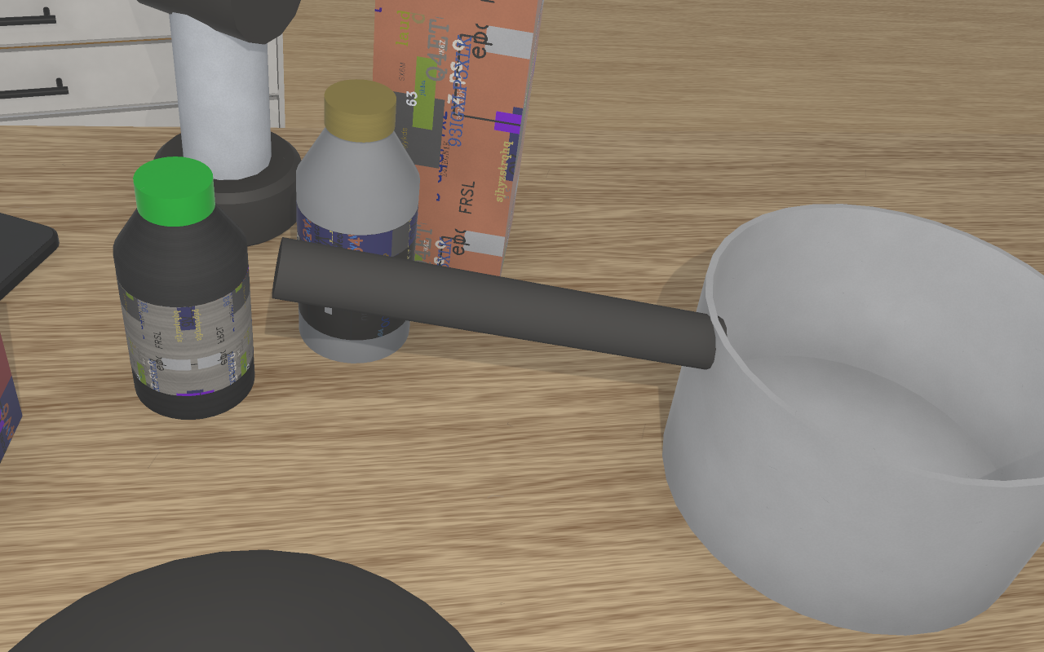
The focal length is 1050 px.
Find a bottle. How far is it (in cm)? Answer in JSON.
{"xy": [184, 293], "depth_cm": 42.0}
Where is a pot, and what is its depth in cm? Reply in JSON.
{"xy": [841, 351], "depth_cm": 54.0}
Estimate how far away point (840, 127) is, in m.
2.225
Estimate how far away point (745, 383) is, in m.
0.392
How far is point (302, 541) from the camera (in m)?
0.424
